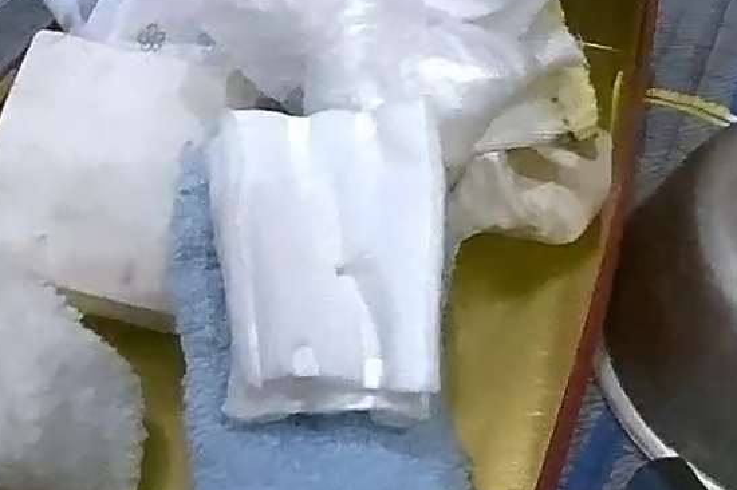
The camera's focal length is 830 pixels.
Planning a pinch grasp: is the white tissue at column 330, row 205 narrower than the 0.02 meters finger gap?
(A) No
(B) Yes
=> (A)
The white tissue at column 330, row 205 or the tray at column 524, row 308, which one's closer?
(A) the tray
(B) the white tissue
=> (B)
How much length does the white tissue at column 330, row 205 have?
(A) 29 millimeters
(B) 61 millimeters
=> (B)
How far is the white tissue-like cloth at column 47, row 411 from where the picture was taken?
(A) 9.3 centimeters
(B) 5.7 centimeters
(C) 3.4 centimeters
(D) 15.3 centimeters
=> (D)
